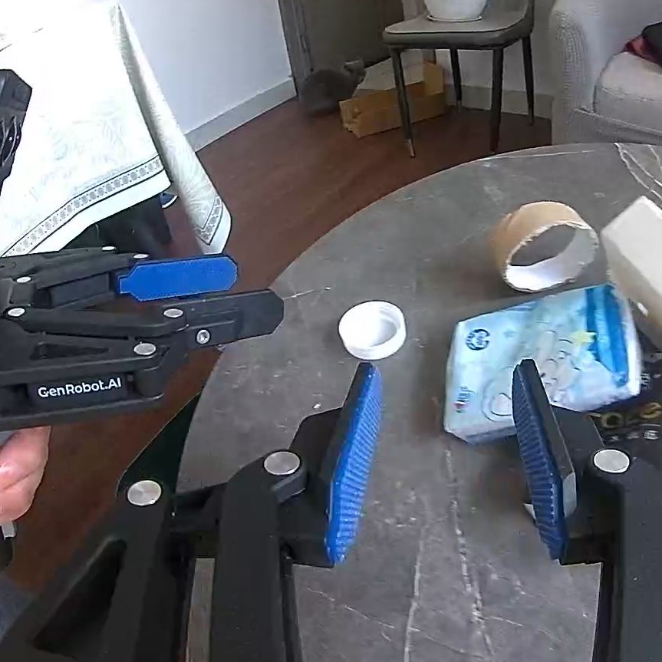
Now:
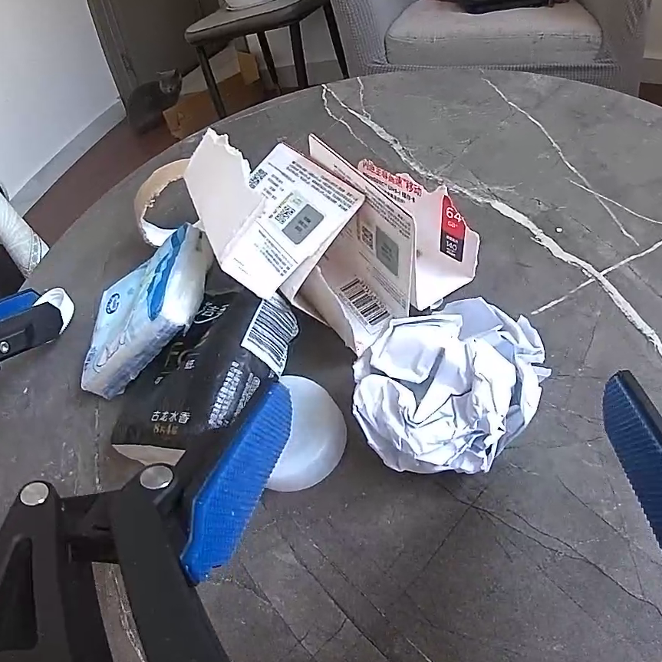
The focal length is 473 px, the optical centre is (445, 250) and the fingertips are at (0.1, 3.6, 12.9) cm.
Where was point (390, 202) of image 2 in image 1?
out of view
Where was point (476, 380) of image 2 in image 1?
out of view
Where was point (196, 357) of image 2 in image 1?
[657, 429]
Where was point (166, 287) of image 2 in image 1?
[627, 355]
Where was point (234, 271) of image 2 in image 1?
out of view
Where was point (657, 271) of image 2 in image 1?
out of view
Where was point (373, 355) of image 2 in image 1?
out of view
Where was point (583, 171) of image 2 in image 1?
out of view
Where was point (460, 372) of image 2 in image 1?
out of view
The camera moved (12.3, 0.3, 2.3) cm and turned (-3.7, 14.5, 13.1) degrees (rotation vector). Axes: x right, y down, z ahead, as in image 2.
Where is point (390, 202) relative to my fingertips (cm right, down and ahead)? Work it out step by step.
Same point in image 1: out of view, so can't triangulate
Depth ≈ 15.5 cm
Right of the camera = (x − centre x) × depth ÷ focal length = (390 − 445) × 15.5 ÷ 473 = -1.8 cm
Down from the camera = (y − centre y) × depth ÷ focal length = (202 − 250) × 15.5 ÷ 473 = -1.6 cm
Offset = (right, down, depth) − fingertips = (-1.8, -1.6, 15.5) − (0.1, 3.6, 12.9) = (-1.9, -5.2, 2.6) cm
Would closing now pinch that exact spot? no
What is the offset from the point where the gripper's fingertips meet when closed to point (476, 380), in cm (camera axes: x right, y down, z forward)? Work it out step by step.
Same point in image 1: out of view, so can't triangulate
Depth ≈ 11.1 cm
Right of the camera = (x − centre x) × depth ÷ focal length = (476 − 445) × 11.1 ÷ 473 = 0.7 cm
Down from the camera = (y − centre y) × depth ÷ focal length = (380 − 250) × 11.1 ÷ 473 = 3.1 cm
Offset = (right, down, depth) − fingertips = (0.7, 3.1, 11.1) − (0.1, 3.6, 12.9) = (0.6, -0.5, -1.8) cm
Would closing now pinch that exact spot? yes
